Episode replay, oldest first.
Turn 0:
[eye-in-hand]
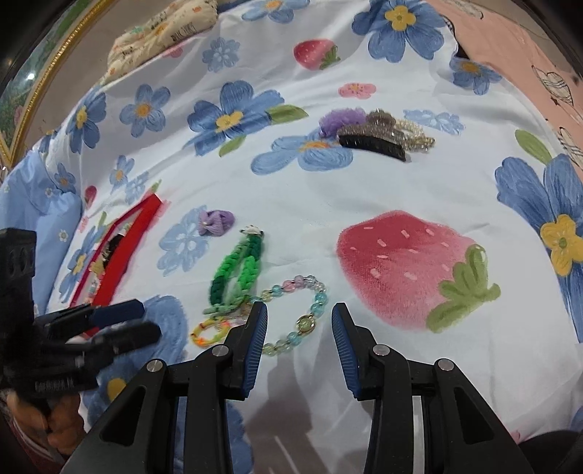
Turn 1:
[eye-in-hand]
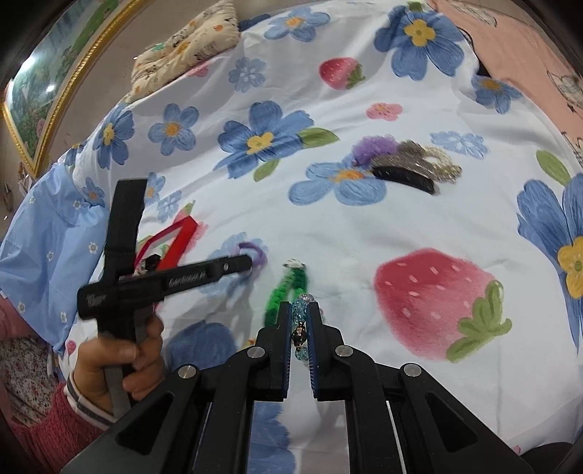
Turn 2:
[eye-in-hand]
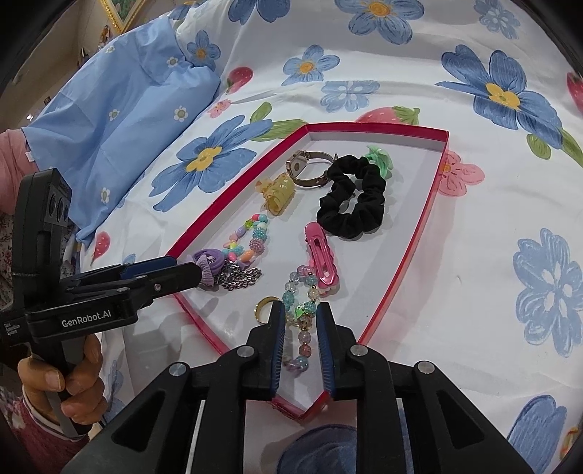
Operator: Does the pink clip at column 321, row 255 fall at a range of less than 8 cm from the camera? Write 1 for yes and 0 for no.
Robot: 0
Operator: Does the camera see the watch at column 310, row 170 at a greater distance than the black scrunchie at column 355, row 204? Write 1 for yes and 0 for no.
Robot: 1
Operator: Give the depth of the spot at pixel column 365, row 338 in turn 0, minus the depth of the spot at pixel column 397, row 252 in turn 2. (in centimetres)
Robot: -6.6 cm
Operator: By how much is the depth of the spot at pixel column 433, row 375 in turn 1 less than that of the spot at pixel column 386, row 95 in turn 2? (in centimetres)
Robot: 18.0 cm
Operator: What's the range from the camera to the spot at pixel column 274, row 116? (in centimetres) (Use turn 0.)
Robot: 40.5 cm
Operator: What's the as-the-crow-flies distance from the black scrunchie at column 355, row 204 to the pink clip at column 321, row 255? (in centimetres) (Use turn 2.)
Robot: 5.2 cm
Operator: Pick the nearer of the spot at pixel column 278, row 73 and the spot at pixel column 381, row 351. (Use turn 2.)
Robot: The spot at pixel column 381, row 351
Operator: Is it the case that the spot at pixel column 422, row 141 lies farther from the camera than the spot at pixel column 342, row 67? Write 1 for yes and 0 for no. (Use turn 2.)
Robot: 0
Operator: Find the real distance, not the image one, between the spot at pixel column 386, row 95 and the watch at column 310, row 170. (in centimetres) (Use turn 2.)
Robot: 21.9 cm
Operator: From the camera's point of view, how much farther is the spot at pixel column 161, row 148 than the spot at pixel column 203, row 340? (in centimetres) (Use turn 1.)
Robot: 35.6 cm
